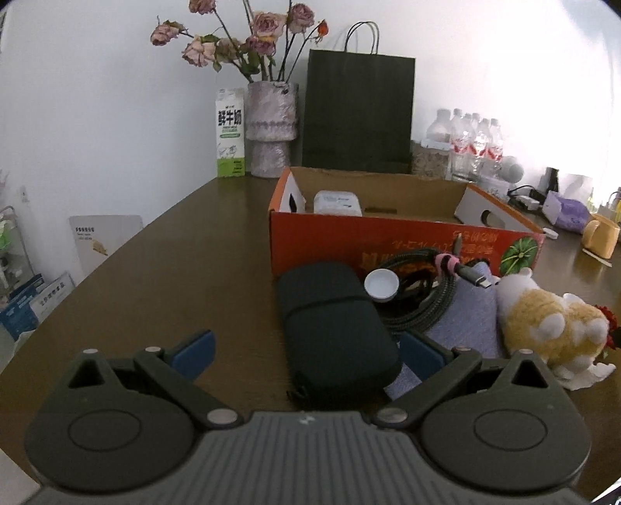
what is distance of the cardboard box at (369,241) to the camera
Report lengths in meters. 0.272m
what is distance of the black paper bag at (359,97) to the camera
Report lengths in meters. 0.585m
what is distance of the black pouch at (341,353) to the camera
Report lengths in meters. 0.176m
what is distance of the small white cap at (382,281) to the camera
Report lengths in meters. 0.248m
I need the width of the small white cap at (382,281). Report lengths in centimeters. 3.1cm
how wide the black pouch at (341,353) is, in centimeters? 6.9cm
